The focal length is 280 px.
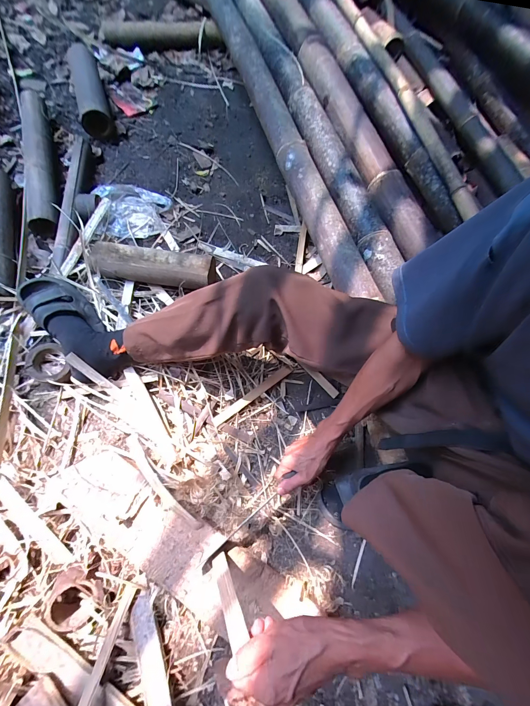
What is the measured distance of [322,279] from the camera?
788mm

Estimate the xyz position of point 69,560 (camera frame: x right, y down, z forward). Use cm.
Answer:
(-36.5, 38.6, 52.4)

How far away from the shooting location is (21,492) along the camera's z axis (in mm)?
551

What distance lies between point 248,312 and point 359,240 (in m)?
0.408

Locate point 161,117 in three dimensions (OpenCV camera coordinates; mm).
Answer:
(-344, -787, 938)

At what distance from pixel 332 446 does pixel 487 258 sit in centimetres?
36.9

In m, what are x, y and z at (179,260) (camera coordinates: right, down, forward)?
(-0.203, -0.219, 0.667)

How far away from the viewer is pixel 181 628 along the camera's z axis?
1.660 ft

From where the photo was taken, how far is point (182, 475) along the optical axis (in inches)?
21.71

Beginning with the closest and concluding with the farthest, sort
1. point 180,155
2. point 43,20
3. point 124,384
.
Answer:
1. point 124,384
2. point 180,155
3. point 43,20

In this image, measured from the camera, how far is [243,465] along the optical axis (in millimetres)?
595

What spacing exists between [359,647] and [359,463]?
370 millimetres

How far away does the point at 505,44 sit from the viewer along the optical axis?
78.1 centimetres

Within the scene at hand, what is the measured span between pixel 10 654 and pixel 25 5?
1.954 meters

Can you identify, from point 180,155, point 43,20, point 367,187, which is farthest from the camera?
point 43,20

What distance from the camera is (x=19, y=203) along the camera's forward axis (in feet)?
2.496

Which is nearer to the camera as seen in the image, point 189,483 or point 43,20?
point 189,483

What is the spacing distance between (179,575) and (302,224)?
34.39 inches

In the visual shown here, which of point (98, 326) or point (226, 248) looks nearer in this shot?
point (98, 326)

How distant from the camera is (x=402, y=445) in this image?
443mm

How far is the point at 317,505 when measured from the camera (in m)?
0.585

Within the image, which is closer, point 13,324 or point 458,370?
point 458,370

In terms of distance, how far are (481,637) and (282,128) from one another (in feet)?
3.176
